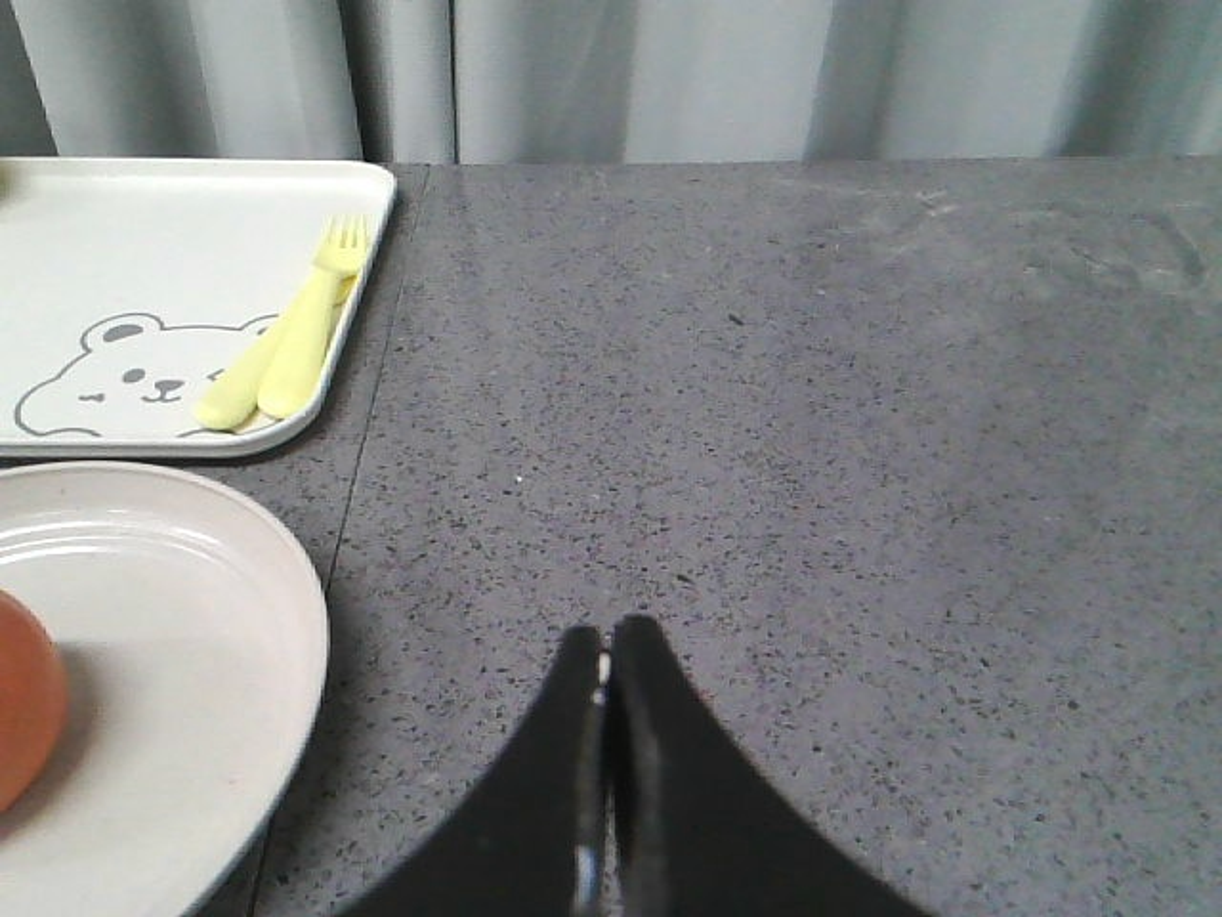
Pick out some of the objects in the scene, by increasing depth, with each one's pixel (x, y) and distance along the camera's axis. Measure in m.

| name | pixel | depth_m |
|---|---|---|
| white plate | [188, 623] | 0.316 |
| yellow spoon | [231, 398] | 0.398 |
| yellow fork | [291, 379] | 0.406 |
| white bear tray | [126, 287] | 0.478 |

